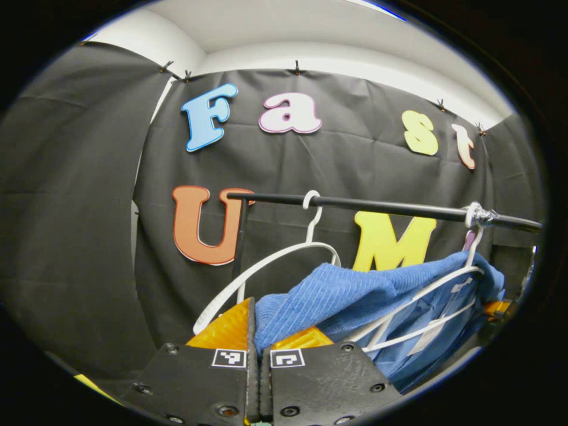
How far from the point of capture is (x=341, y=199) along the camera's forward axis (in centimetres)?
25.6

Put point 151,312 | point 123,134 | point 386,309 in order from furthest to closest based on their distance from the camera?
1. point 151,312
2. point 123,134
3. point 386,309

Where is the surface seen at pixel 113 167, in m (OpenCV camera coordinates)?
(-0.600, -0.196, 0.451)

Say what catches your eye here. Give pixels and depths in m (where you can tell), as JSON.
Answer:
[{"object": "black rail", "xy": [387, 207], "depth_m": 0.215}, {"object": "blue knitted garment", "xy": [356, 296], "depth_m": 0.105}, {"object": "white hanger", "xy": [419, 296]}]

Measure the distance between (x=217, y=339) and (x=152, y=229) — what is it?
706 mm

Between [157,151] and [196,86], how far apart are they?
0.42m

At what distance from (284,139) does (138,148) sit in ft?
1.89

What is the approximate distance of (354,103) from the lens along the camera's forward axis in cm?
59.0

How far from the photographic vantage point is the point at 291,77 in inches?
24.47

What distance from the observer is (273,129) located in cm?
59.8

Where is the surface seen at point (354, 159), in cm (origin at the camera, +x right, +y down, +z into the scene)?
(24.2, -20.5, 59.1)

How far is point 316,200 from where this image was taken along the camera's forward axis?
274 millimetres

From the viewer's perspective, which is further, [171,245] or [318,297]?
[171,245]

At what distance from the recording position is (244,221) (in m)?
0.39

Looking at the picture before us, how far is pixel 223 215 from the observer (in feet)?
2.00

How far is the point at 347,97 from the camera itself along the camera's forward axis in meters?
0.59

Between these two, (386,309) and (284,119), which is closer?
(386,309)

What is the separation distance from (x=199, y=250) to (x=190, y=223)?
0.370ft
